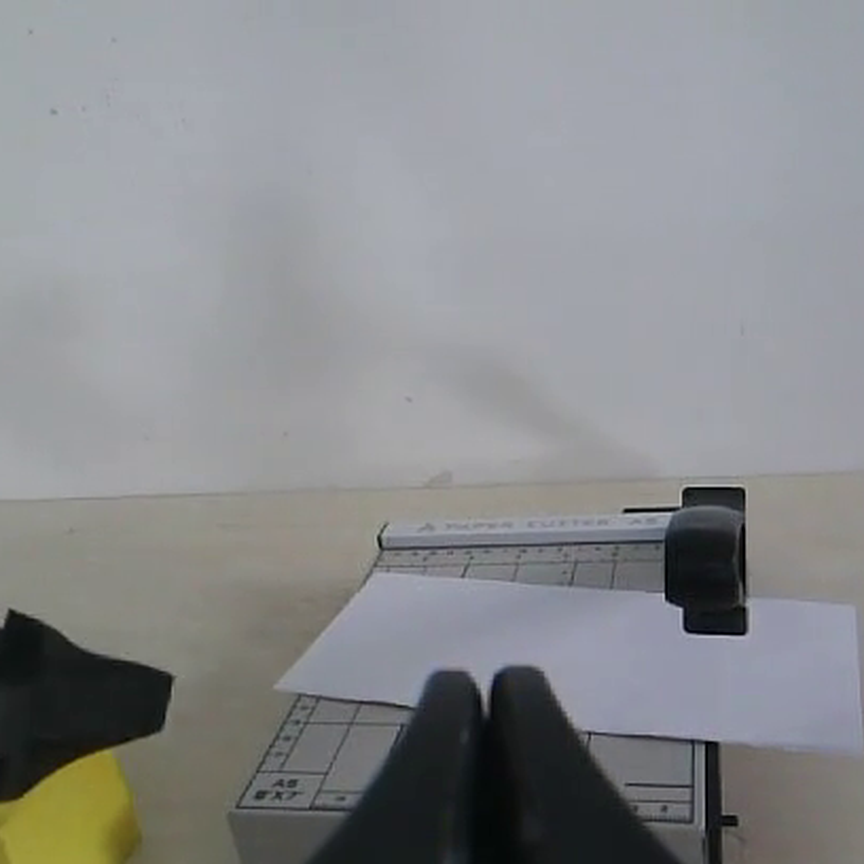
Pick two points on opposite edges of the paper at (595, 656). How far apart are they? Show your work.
Physical size: about 24.2 cm
Edge pixels: (325, 633), (859, 680)
Size in the image = sqrt((859 - 325)^2 + (680 - 633)^2) = 536 px
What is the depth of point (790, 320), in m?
0.640
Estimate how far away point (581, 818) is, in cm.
8.4
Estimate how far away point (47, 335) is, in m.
0.751
